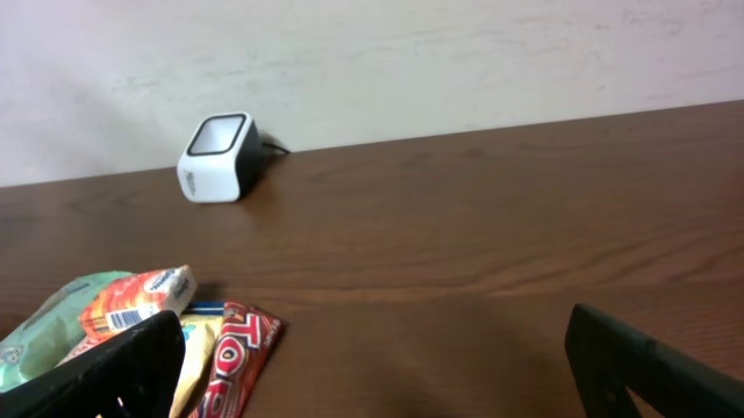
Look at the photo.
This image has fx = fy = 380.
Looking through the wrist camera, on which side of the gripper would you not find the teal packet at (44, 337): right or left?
right
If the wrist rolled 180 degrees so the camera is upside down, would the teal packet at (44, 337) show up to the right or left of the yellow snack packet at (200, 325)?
right
